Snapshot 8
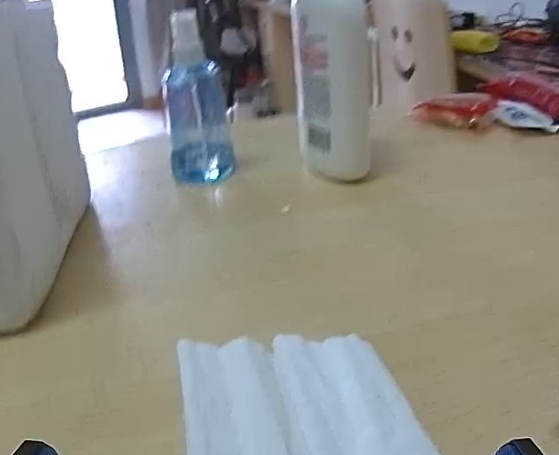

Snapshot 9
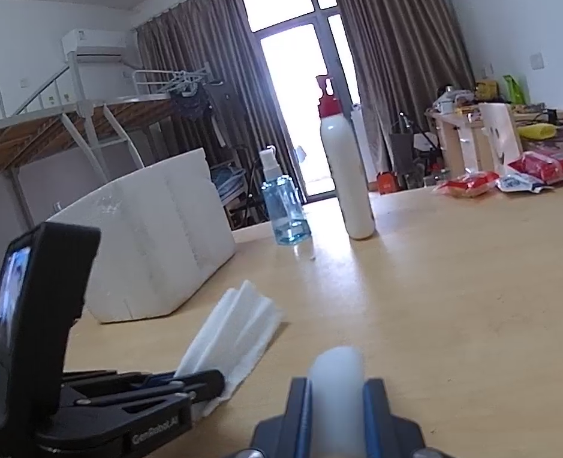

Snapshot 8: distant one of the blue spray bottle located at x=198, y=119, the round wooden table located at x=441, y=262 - the blue spray bottle
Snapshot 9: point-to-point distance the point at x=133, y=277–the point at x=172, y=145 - 4049 mm
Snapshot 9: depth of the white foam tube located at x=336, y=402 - 101 mm
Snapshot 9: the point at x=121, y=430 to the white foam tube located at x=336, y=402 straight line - 84 mm
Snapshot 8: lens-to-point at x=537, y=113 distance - 482 mm
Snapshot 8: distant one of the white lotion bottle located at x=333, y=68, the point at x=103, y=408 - the white lotion bottle located at x=333, y=68
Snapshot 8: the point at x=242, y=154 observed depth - 436 mm
